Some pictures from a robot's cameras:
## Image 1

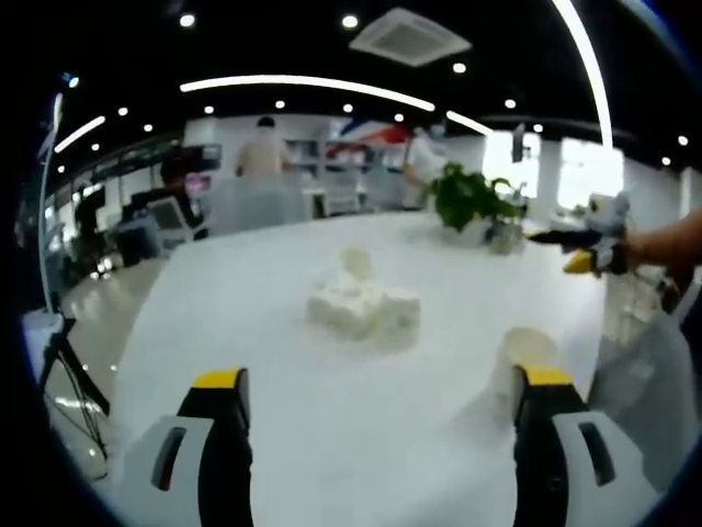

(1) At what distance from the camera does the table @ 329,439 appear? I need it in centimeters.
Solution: about 19.2 centimetres
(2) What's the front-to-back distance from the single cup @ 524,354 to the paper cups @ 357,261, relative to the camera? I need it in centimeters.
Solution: about 29.7 centimetres
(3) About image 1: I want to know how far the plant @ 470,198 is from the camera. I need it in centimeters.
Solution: about 71.3 centimetres
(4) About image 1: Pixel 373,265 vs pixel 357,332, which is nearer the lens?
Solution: pixel 357,332
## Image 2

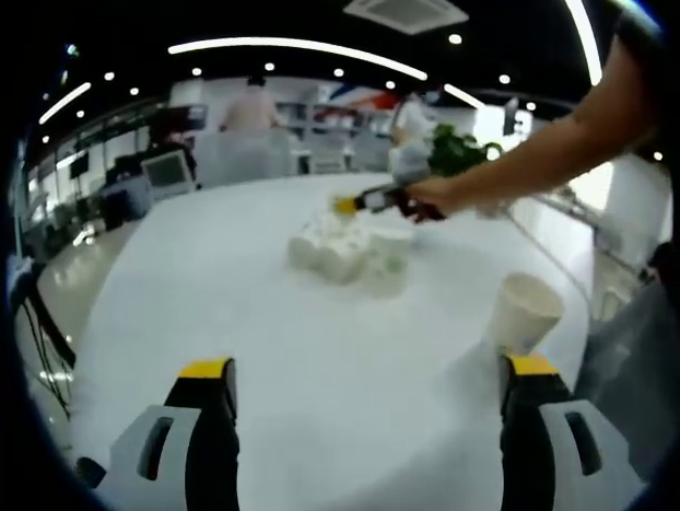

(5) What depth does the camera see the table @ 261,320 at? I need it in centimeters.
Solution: about 25.8 centimetres
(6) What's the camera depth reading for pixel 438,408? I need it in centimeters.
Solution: about 16.0 centimetres
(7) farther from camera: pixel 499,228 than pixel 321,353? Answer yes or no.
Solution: yes
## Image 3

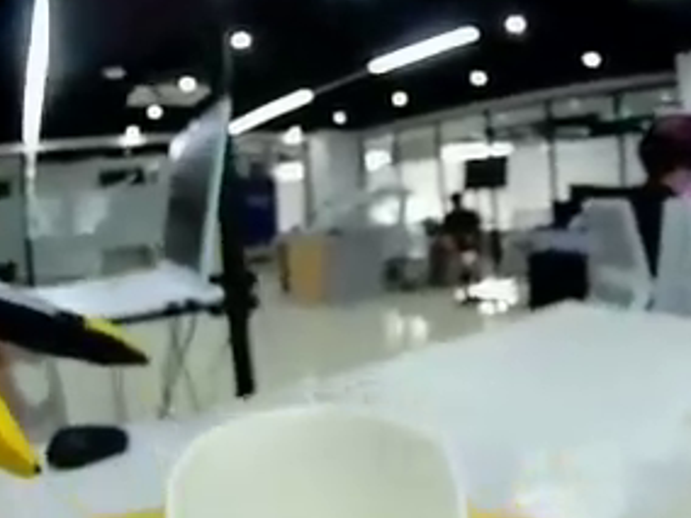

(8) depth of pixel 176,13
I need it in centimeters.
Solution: about 63.3 centimetres
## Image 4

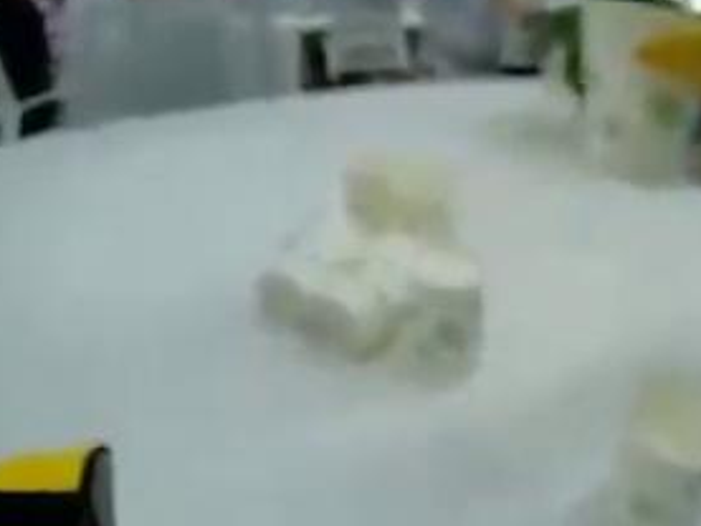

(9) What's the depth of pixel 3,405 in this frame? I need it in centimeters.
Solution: about 33.9 centimetres
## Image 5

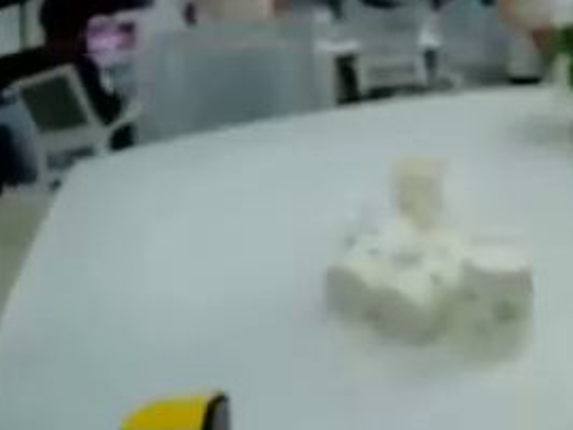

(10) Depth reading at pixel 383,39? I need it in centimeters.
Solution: about 287.6 centimetres
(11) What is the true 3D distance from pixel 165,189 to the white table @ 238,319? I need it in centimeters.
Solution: about 41.9 centimetres
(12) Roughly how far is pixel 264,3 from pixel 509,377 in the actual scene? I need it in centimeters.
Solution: about 237.0 centimetres
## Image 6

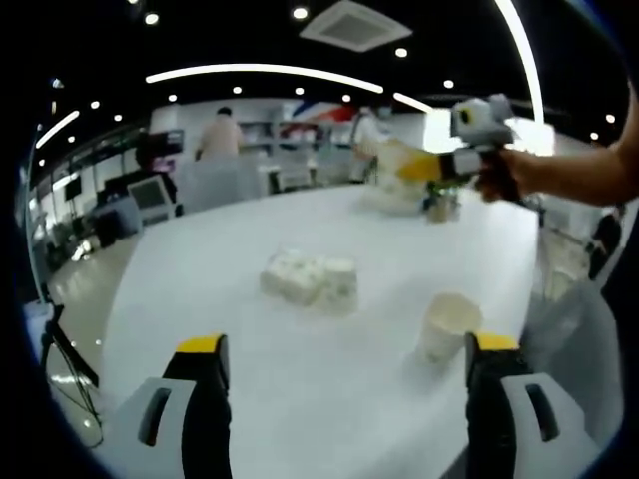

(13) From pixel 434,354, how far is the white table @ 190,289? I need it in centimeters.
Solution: about 46.5 centimetres
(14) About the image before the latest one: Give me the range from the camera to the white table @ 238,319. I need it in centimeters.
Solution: about 42.5 centimetres
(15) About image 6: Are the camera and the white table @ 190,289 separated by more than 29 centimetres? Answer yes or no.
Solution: yes
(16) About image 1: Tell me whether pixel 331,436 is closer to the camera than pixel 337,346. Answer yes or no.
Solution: yes
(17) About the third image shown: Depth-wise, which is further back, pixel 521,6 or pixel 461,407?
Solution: pixel 521,6
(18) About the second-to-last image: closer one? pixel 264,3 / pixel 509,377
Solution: pixel 509,377
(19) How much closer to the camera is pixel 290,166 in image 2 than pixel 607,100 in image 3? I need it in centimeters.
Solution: 424.7 centimetres
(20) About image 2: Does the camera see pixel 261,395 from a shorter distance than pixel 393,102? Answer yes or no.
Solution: yes
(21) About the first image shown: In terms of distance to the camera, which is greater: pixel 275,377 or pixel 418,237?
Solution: pixel 418,237
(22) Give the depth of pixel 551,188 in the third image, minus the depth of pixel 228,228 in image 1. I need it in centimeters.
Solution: 493.3 centimetres
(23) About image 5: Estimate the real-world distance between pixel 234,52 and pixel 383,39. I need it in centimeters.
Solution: about 208.2 centimetres
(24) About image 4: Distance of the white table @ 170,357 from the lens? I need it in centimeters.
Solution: about 40.1 centimetres
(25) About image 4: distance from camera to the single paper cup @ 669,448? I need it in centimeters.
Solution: about 20.5 centimetres
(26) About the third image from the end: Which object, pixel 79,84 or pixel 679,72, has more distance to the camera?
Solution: pixel 79,84
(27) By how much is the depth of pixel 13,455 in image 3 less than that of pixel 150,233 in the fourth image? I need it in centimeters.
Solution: 42.8 centimetres
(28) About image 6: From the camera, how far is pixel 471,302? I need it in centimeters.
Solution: about 22.8 centimetres
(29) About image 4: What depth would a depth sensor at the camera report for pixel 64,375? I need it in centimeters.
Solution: about 37.6 centimetres
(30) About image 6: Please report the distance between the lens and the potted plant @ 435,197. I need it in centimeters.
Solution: about 79.8 centimetres
